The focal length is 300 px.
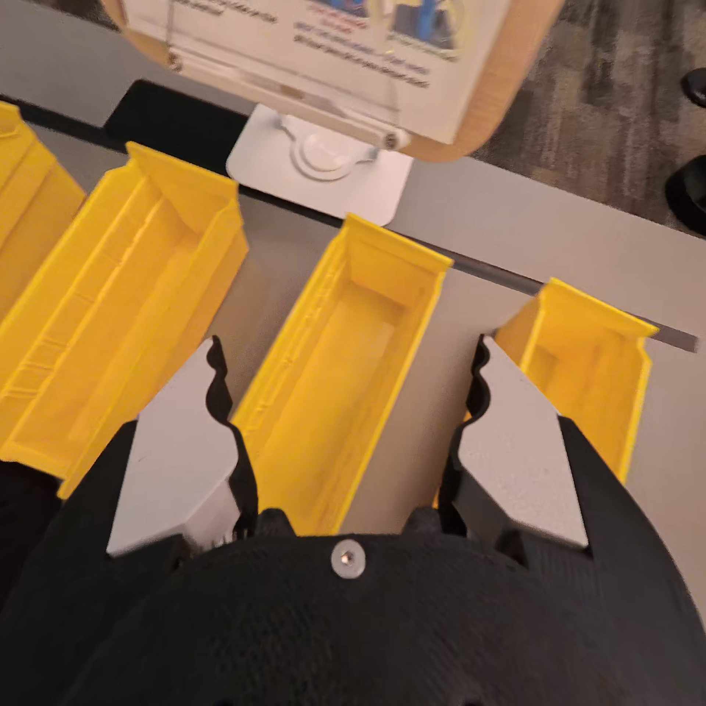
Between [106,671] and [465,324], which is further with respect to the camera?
[465,324]

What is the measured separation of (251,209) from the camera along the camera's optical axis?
1.240 ft

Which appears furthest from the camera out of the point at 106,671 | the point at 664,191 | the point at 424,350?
the point at 664,191

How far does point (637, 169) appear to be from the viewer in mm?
1376

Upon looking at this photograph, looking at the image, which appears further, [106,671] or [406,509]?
[406,509]

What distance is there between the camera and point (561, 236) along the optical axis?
1.343 ft

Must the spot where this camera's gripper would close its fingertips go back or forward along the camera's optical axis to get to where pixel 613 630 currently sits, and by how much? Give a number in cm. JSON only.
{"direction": "back", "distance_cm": 10.8}

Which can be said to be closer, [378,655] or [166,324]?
[378,655]

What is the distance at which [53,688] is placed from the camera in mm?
41

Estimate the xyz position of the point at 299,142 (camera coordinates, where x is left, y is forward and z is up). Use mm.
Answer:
(71, 396, 282)

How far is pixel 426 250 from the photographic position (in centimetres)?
26.9

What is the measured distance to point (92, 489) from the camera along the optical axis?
0.07 meters

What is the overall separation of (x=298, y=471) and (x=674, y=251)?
1.933ft

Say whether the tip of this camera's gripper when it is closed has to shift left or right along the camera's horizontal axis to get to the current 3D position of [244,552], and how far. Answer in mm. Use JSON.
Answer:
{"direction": "left", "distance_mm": 17}

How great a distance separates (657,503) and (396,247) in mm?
414

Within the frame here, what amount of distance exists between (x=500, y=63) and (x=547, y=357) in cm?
29.5

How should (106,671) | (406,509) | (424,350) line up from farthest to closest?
(424,350), (406,509), (106,671)

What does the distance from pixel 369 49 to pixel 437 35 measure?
4.8 centimetres

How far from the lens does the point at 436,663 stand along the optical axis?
1.56 inches

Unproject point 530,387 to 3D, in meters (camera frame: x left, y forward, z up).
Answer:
(-0.057, 0.094, -0.011)

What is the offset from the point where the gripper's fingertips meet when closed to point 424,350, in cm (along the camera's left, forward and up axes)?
(-8.7, 20.3, -1.0)

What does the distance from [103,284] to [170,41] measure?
8.45 inches

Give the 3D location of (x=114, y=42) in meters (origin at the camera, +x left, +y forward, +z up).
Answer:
(0.336, 0.418, 0.438)

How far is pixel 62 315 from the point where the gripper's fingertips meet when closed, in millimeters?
274

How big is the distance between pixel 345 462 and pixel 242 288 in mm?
232

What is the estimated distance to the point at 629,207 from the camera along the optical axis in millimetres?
1321

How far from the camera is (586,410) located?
0.958 ft
